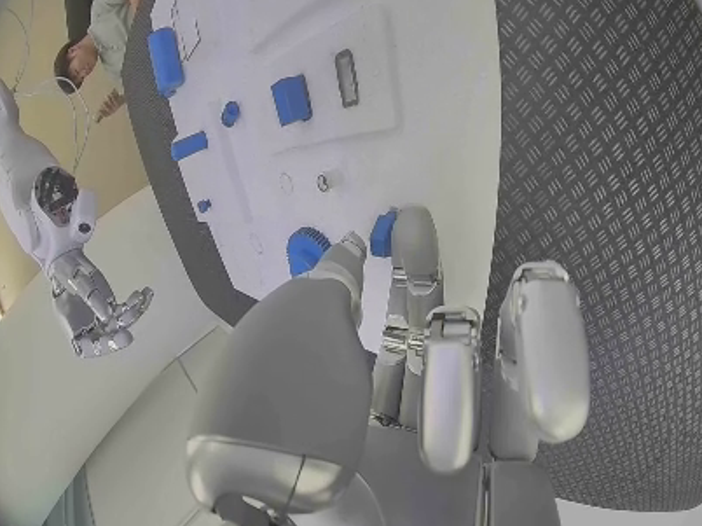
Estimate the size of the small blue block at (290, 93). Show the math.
True size ≈ 2.3 cm
Edge pixels: (286, 77), (297, 121)
Size in the image = √((297 - 286)² + (121 - 77)²) = 45 px
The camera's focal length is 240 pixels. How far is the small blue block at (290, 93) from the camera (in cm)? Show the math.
Depth = focal length · true size / size in the image = 240 · 2.3 / 45 = 12.3 cm
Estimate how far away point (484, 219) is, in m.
0.11
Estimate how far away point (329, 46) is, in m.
0.10
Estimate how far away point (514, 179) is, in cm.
9.8
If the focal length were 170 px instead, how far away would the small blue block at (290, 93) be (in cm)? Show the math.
Depth = focal length · true size / size in the image = 170 · 2.3 / 45 = 8.7 cm
